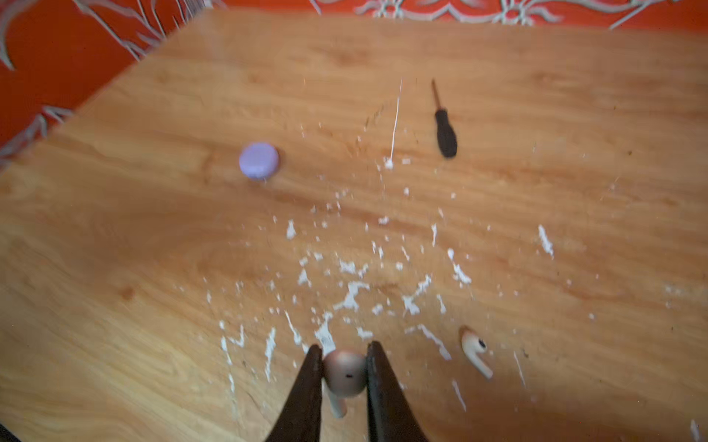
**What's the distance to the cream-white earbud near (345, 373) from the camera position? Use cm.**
~8 centimetres.

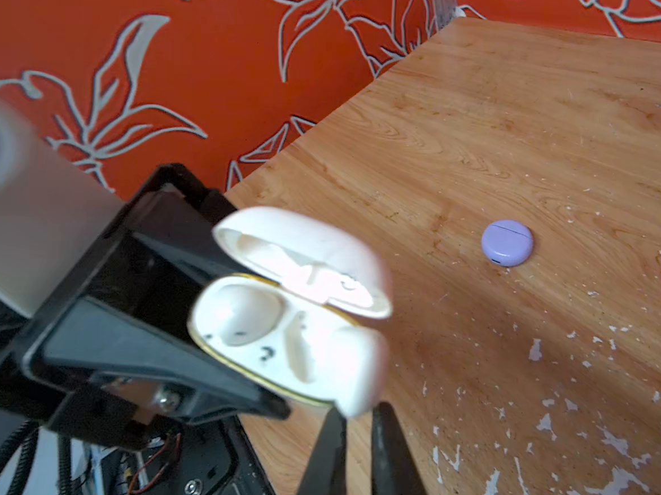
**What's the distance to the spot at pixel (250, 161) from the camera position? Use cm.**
~69 centimetres.

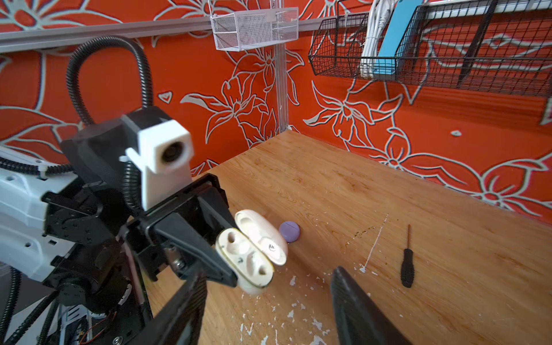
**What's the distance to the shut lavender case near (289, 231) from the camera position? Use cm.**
~45 centimetres.

